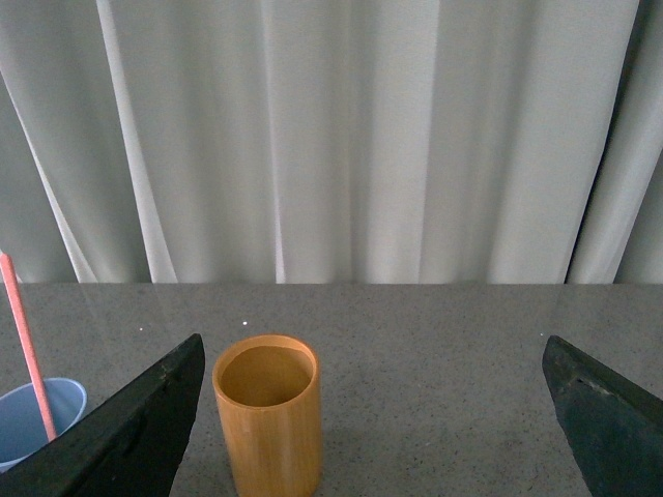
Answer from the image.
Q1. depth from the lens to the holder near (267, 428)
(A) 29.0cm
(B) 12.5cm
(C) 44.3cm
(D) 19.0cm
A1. (A)

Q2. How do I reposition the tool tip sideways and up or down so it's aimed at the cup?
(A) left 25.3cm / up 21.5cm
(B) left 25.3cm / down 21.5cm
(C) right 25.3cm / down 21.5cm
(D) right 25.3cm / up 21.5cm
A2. (B)

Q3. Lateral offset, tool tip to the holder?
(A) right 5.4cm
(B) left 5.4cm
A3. (B)

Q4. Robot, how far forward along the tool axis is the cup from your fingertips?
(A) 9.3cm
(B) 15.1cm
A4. (B)

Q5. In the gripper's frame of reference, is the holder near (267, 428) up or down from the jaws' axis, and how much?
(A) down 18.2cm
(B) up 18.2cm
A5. (A)

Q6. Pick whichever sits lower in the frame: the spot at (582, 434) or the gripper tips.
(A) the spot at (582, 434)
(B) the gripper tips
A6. (A)

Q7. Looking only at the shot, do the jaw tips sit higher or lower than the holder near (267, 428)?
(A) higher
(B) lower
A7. (A)

